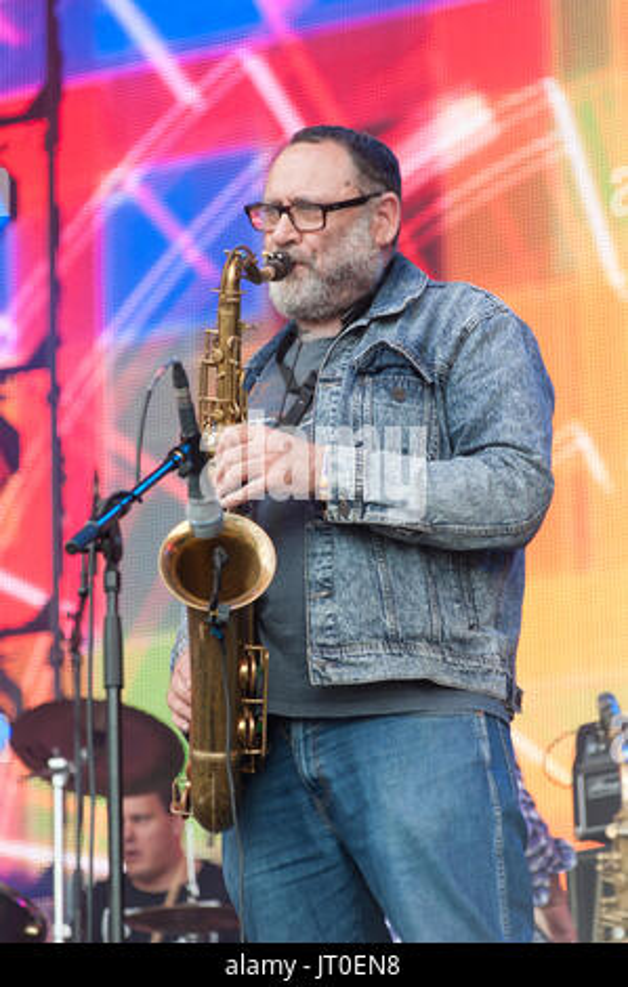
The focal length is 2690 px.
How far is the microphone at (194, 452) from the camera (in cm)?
419.1
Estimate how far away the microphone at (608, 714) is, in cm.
798.4
